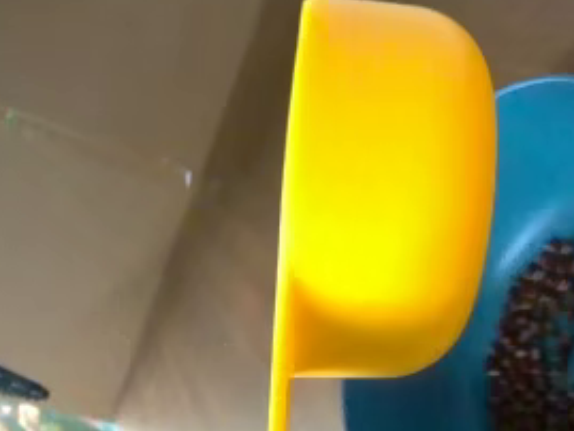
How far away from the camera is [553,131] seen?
0.259m

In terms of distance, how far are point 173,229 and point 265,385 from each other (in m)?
0.468

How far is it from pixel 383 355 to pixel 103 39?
91.8cm

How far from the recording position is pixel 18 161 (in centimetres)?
94.9

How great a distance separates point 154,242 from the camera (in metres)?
1.030

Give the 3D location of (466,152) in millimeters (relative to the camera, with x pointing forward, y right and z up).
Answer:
(107, 28, 10)

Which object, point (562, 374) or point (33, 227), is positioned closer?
point (562, 374)

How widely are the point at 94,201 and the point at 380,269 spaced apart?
934 mm

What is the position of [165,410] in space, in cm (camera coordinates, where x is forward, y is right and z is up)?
(83.7, -14.9, -24.0)

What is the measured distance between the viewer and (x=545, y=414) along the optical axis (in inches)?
10.66

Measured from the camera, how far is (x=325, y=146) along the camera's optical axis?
0.103 m

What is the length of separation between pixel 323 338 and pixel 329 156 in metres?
0.027

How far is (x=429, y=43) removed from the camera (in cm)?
11.3

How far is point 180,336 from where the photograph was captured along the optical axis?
0.875 m

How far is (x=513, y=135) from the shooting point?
0.271 metres

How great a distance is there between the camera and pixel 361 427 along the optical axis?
28.6cm

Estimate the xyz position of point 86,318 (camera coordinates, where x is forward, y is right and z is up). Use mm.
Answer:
(1026, -299, -155)

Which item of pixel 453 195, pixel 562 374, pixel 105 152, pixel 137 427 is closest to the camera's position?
pixel 453 195

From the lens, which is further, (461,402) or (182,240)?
(182,240)

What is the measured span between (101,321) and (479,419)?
32.47 inches

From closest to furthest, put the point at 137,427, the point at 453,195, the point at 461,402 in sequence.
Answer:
the point at 453,195 → the point at 461,402 → the point at 137,427

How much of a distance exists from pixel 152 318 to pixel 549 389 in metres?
0.811

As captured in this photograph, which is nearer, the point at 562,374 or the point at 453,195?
the point at 453,195
